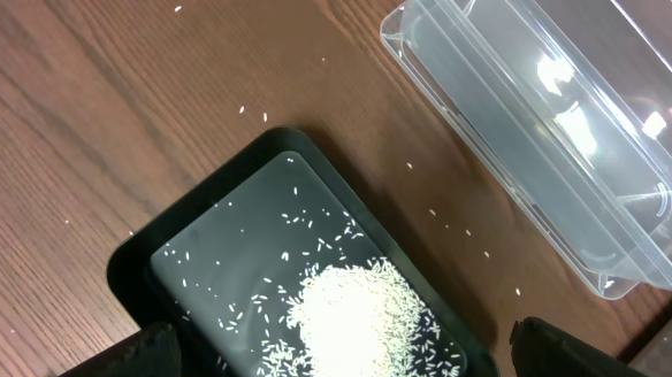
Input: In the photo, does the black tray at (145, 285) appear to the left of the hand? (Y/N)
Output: Y
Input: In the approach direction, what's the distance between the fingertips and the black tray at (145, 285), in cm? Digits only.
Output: 17.8
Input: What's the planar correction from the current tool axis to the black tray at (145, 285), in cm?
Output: 16.4 to the left and 12.3 down
